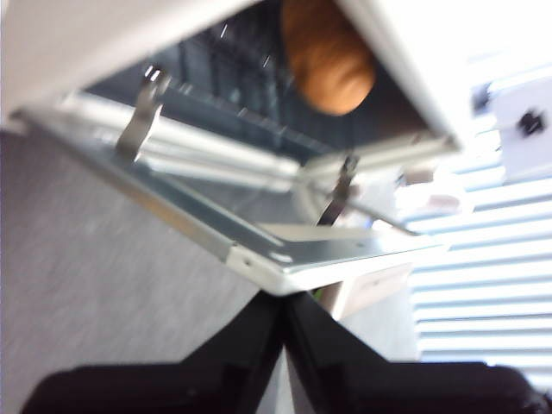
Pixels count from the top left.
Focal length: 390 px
The surface at (x=1, y=135) lies at a distance from the oven door at (x=319, y=250) of about twenty centimetres.
From the lens, the oven door at (x=319, y=250) is about fourteen centimetres away.
Relative to the camera, the surface at (x=241, y=193) is deeper than the surface at (x=14, y=319) by nineteen centimetres.
Of the surface at (x=348, y=320) and the surface at (x=51, y=76), the camera is farther from the surface at (x=348, y=320).
The real-world distance between the surface at (x=414, y=20) and the surface at (x=51, y=76) is approximately fifteen centimetres.
The range offset of the surface at (x=522, y=101) beyond the surface at (x=1, y=135) is ninety-four centimetres.
The segment joining the surface at (x=241, y=193) and the surface at (x=14, y=319) has a length of twenty-three centimetres.
The surface at (x=522, y=101) and the surface at (x=348, y=320) are ninety-six centimetres apart.
